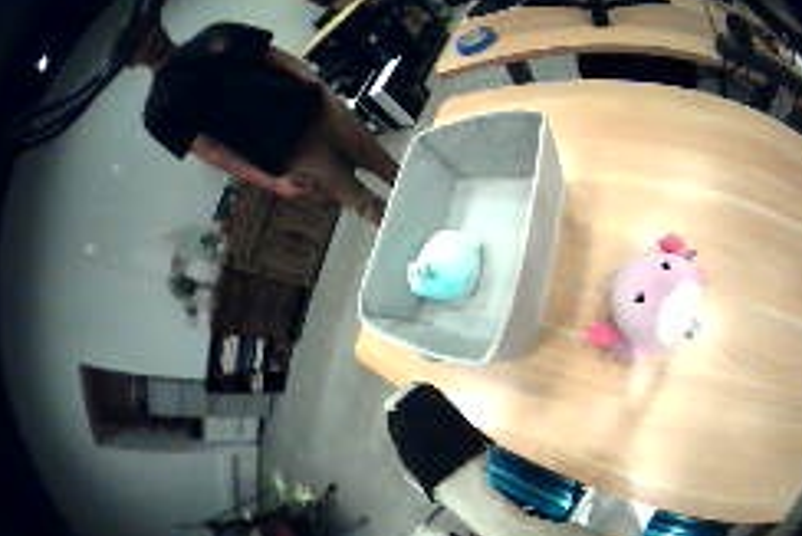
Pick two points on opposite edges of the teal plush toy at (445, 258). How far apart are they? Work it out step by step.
Actual size ≈ 11.3 cm
Endpoints: (445, 231), (445, 300)
Size in pixels = 300 − 231 = 69 px
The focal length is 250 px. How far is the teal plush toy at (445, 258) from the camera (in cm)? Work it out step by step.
Depth = focal length × actual size / size in pixels = 250 × 11.3 / 69 = 40.9 cm
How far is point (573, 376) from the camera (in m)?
0.321
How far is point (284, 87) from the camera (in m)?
0.595
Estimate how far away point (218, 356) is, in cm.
177.3
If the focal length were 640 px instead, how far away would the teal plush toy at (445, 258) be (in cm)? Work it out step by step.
Depth = focal length × actual size / size in pixels = 640 × 11.3 / 69 = 104.8 cm
